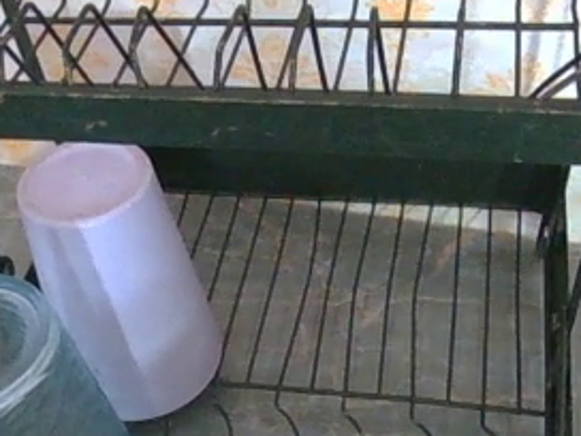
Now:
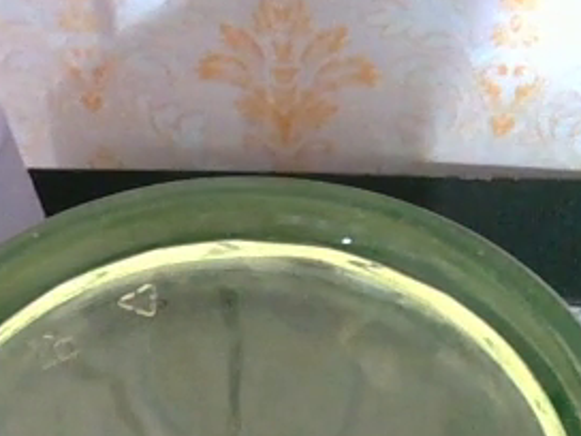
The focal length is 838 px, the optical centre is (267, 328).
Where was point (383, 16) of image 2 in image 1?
[332, 50]
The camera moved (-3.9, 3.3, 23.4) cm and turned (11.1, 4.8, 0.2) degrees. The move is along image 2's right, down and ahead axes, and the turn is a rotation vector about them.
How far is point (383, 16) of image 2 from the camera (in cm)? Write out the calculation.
Same point in image 1: (332, 50)
Lens distortion: small
Without the rotation = (332, 50) rotated by (-11.1, -4.8, -0.2) degrees = (260, 222)
Disparity in y = 222 − 16 = 206 px
Pixels from centre = 222 − 328 = -106 px
Depth = (focal length × move down − pixels from centre × move ahead) / disparity = (838 × 3.3 − (-106) × 23.4) / 206 = (2765.4 − (-2480.4)) / 206 = 5245.8 / 206 = 25.5 cm
